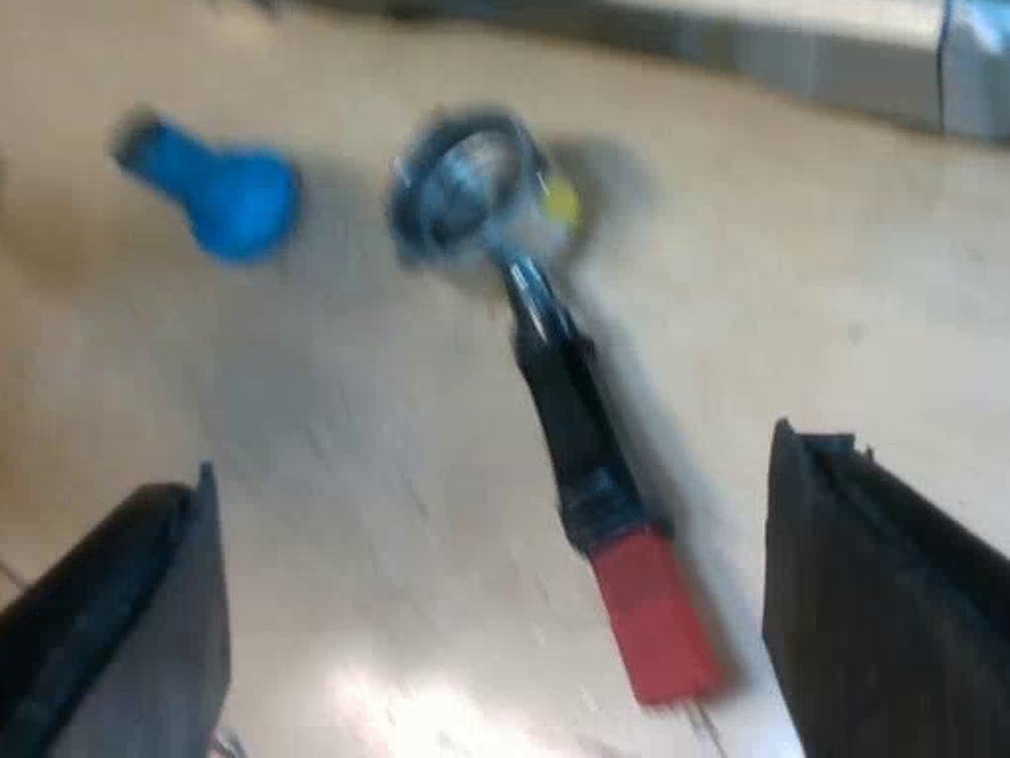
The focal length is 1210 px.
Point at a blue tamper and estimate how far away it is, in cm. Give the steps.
Position in the image: (214, 185)
Edge pixels: (121, 167), (297, 220)
Size in pixels = sqrt((297 - 121)**2 + (220 - 167)**2) = 184 px
Actual size ~ 6.9 cm
Depth = focal length * actual size / size in pixels = 1210 * 6.9 / 184 = 45.4 cm
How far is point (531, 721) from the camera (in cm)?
35.8
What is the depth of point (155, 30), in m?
0.563
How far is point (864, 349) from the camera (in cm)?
34.7
